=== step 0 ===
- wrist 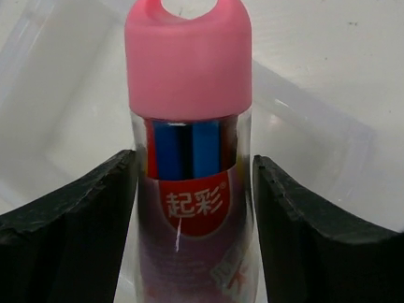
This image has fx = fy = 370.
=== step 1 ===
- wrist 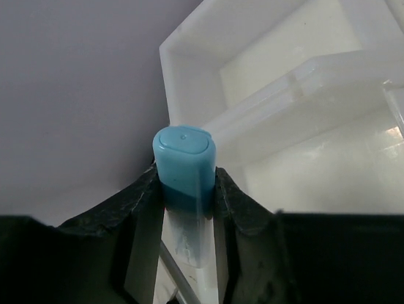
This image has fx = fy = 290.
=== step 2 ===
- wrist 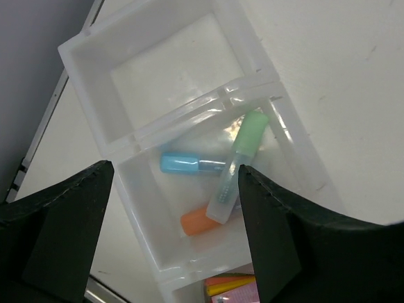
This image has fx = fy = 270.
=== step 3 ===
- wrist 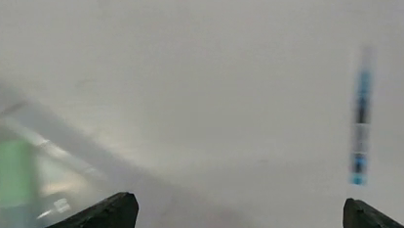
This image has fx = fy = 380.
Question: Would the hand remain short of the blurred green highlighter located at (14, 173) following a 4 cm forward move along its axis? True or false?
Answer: True

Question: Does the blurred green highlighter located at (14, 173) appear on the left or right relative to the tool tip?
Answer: left

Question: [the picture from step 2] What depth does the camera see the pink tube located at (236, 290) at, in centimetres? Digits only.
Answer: 25.8

